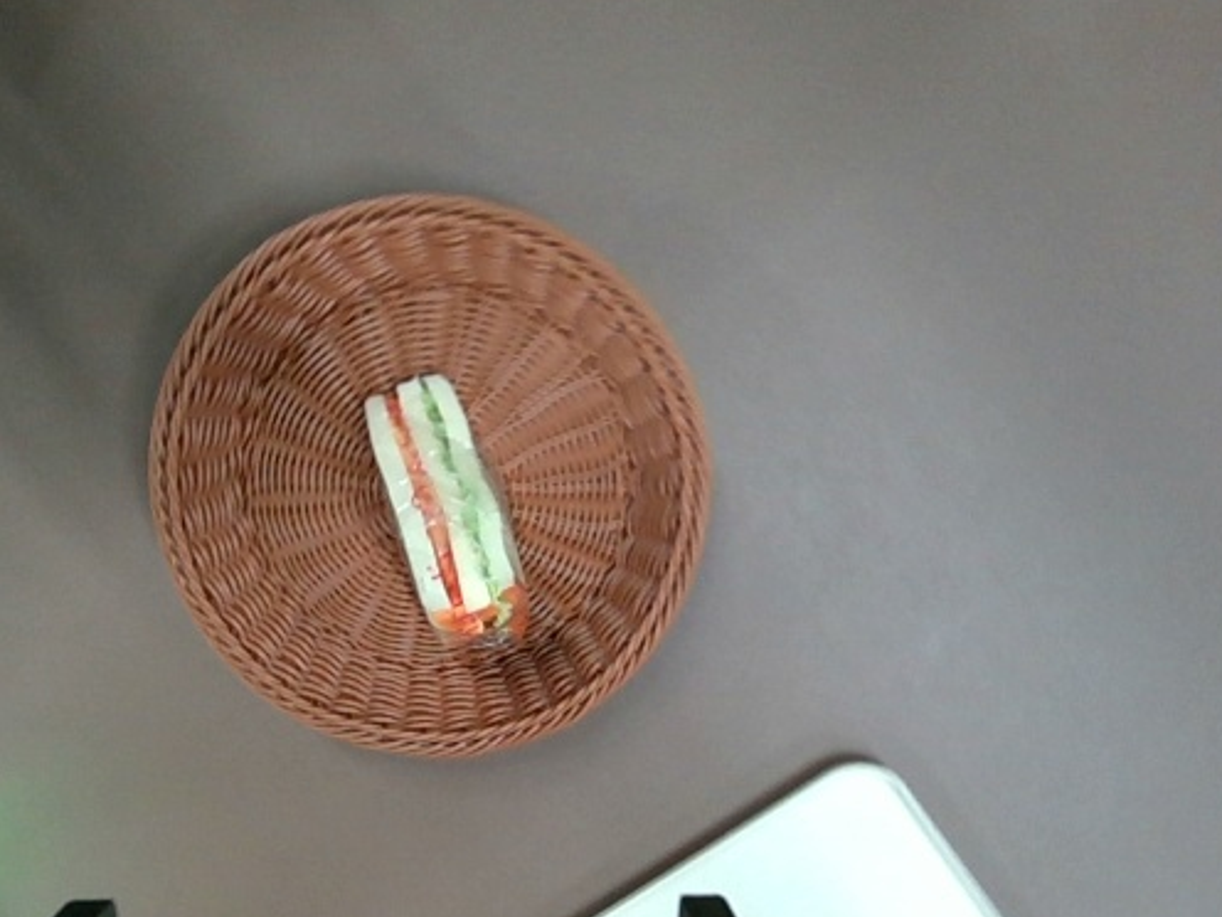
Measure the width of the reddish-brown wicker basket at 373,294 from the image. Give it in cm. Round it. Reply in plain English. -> The true width of the reddish-brown wicker basket at 373,294 is 29 cm.
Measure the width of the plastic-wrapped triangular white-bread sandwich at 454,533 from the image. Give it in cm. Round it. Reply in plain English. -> The true width of the plastic-wrapped triangular white-bread sandwich at 454,533 is 5 cm.
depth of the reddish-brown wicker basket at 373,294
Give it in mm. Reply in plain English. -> Looking through the camera, the reddish-brown wicker basket at 373,294 is about 514 mm away.
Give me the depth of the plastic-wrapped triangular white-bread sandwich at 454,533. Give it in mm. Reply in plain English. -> Along the camera's viewing axis, the plastic-wrapped triangular white-bread sandwich at 454,533 is 455 mm out.
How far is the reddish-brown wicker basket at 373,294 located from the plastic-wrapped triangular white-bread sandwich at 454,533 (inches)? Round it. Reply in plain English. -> The straight-line distance between the reddish-brown wicker basket at 373,294 and the plastic-wrapped triangular white-bread sandwich at 454,533 is 6 in.
